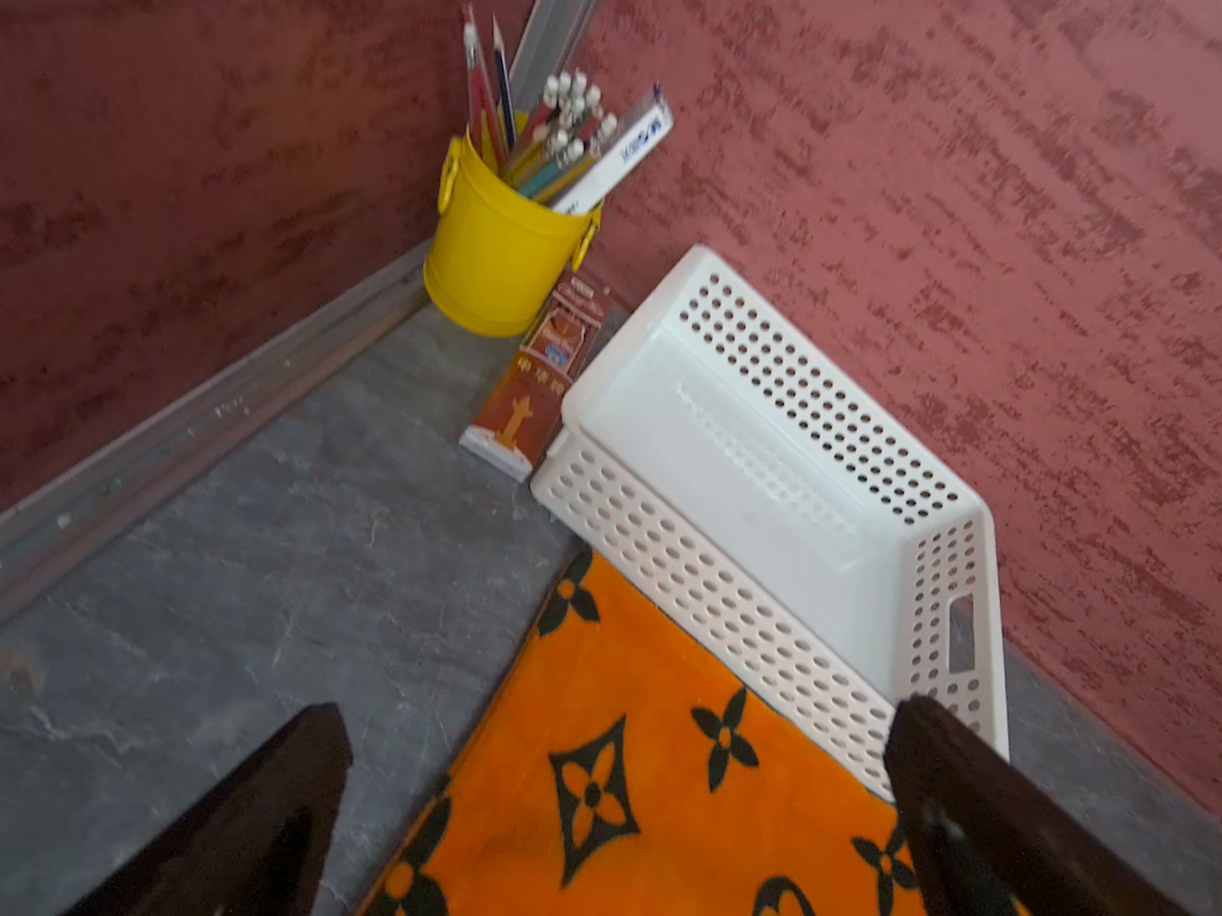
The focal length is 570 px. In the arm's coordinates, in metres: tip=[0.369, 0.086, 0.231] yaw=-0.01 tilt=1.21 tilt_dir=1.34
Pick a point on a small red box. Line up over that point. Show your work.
Small red box: pixel (535, 376)
Where the gripper would land: (363, 830)
Gap right in the picture: about 0.046 m
Gap up in the picture: about 0.251 m
Picture right, in the arm's axes = (cos(yaw), sin(yaw)) = (cos(-0.01), sin(-0.01)) = (1.000, -0.010)
Picture up, in the arm's axes = (-sin(yaw), cos(yaw)) = (0.010, 1.000)
Move = gap right * picture right + gap up * picture up = 0.046 * (1.000, -0.010) + 0.251 * (0.010, 1.000) = (0.049, 0.251) m
Goal = tip + move = (0.369, 0.086) + (0.049, 0.251) = (0.418, 0.337) m
Length of the move = sqrt(0.049^2 + 0.251^2) = 0.256 m
Lined up already (within 0.02 m)? 0.256 >= 0.02, so no
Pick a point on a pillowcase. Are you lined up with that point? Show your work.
Pillowcase: pixel (655, 781)
Where the gripper would land: (363, 830)
Gap right in the picture: about 0.149 m
Gap up in the picture: about 0.026 m
Picture right, in the arm's axes = (cos(yaw), sin(yaw)) = (cos(-0.01), sin(-0.01)) = (1.000, -0.010)
Picture up, in the arm's axes = (-sin(yaw), cos(yaw)) = (0.010, 1.000)
Move = gap right * picture right + gap up * picture up = 0.149 * (1.000, -0.010) + 0.026 * (0.010, 1.000) = (0.149, 0.025) m
Goal = tip + move = (0.369, 0.086) + (0.149, 0.025) = (0.518, 0.111) m
Length of the move = sqrt(0.149^2 + 0.025^2) = 0.151 m
Lined up (within 0.02 m)? 0.151 >= 0.02, so no
